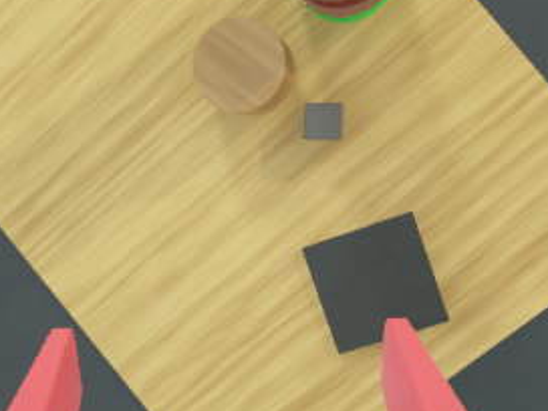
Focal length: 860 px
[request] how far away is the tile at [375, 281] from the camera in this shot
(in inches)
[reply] 17.7 in
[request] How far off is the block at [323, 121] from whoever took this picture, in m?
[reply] 0.434 m
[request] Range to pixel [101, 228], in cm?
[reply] 47.4 cm
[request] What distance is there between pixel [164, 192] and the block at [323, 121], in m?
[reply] 0.097 m
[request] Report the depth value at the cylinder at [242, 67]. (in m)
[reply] 0.420 m
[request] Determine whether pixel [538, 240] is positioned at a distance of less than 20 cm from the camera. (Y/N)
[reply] N
